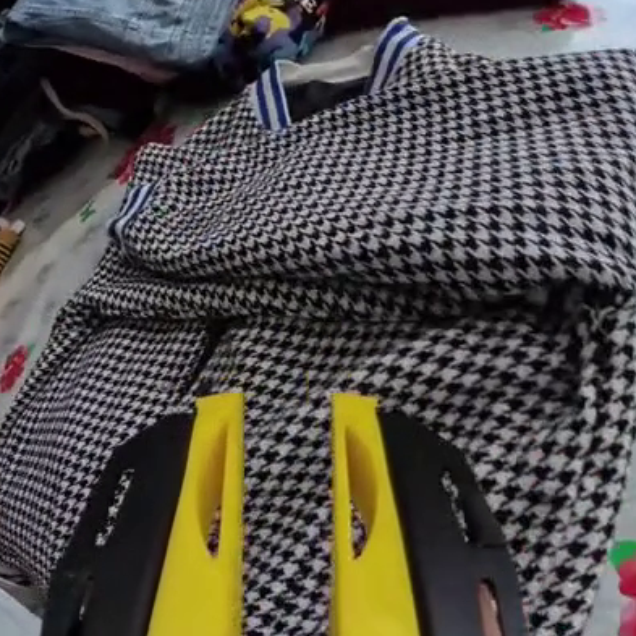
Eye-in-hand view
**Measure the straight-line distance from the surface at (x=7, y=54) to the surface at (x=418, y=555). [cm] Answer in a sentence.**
The surface at (x=418, y=555) lies at a distance from the surface at (x=7, y=54) of about 113.0 cm.

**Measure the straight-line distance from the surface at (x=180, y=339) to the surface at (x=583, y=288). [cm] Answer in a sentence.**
The surface at (x=583, y=288) lies at a distance from the surface at (x=180, y=339) of about 35.5 cm.

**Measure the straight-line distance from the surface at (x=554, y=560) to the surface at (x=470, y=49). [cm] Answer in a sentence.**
The surface at (x=470, y=49) lies at a distance from the surface at (x=554, y=560) of about 57.4 cm.

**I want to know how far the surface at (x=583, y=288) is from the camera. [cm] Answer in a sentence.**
The distance between the lens and the surface at (x=583, y=288) is 25.0 cm.

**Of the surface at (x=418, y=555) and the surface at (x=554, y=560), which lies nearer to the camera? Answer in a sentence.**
Depth-wise, of the surface at (x=418, y=555) and the surface at (x=554, y=560), the nearer is the surface at (x=418, y=555).

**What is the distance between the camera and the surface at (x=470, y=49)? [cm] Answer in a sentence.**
As far as I can tell, the surface at (x=470, y=49) is 53.0 cm from the camera.

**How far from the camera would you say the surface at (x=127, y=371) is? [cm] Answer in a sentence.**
The z-distance from the camera to the surface at (x=127, y=371) is 44.6 cm.

